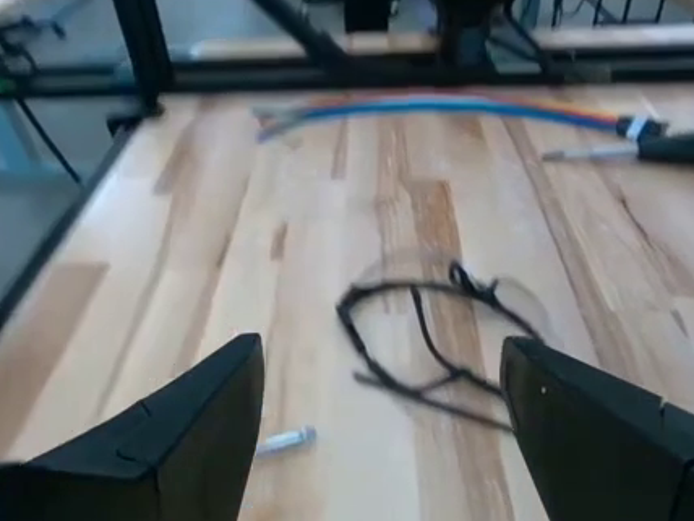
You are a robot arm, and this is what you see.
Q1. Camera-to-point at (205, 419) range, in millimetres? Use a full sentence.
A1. The point at (205, 419) lies at roughly 71 mm from the camera.

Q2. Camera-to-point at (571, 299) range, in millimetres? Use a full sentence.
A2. The point at (571, 299) lies at roughly 353 mm from the camera.

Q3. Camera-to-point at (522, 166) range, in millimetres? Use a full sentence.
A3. The point at (522, 166) lies at roughly 478 mm from the camera.

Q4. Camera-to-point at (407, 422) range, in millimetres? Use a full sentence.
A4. The point at (407, 422) lies at roughly 287 mm from the camera.

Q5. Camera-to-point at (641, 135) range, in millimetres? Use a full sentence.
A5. The point at (641, 135) lies at roughly 494 mm from the camera.

